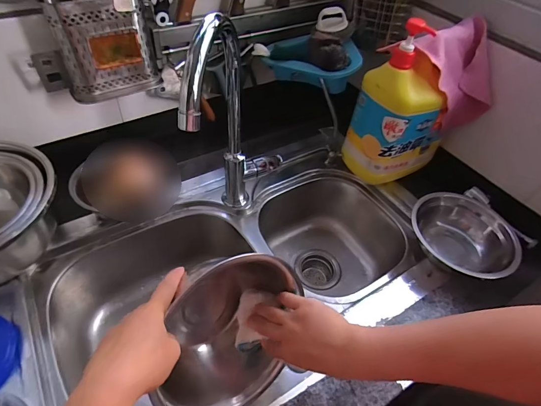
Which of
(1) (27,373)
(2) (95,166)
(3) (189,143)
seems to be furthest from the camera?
(3) (189,143)

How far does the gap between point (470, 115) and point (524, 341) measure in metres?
0.52

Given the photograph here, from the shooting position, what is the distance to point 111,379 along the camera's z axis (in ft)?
0.86

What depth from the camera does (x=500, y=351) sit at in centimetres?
28.4

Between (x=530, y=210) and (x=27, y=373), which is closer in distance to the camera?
(x=27, y=373)

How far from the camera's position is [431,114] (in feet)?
2.06

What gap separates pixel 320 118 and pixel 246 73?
23.9 centimetres

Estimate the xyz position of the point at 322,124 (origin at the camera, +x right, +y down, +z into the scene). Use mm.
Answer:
(144, -216, 936)

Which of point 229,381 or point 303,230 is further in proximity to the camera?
point 303,230

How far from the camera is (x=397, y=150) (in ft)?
2.19

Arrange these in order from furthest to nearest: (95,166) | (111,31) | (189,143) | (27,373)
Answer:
1. (189,143)
2. (95,166)
3. (111,31)
4. (27,373)

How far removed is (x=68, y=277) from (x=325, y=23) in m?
0.70

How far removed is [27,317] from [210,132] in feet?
1.80

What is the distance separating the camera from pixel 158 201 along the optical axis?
2.209 feet

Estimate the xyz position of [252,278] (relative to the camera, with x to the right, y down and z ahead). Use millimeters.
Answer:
(-24, 104, 470)

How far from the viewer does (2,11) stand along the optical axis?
0.52 m

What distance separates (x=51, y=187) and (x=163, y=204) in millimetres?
193

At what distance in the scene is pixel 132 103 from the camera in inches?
28.93

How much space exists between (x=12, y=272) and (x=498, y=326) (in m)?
0.67

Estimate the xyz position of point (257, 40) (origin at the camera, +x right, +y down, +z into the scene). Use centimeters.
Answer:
(-2.7, -35.4, 74.3)

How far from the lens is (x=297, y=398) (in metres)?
0.47

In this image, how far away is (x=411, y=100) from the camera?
0.59 metres

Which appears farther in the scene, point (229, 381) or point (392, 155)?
point (392, 155)
